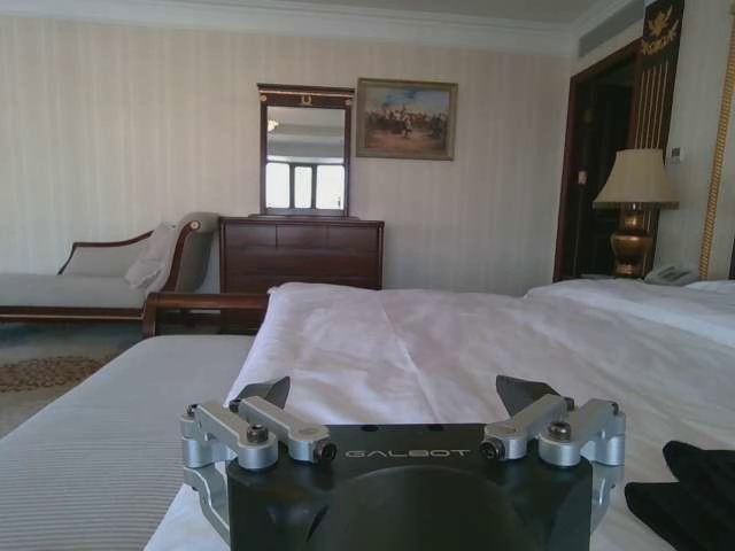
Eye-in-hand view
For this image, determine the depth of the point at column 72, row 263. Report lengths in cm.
336.7 cm.
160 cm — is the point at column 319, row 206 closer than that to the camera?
No.
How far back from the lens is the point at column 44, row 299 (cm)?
281.4 cm.
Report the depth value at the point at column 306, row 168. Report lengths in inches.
139.7 in.
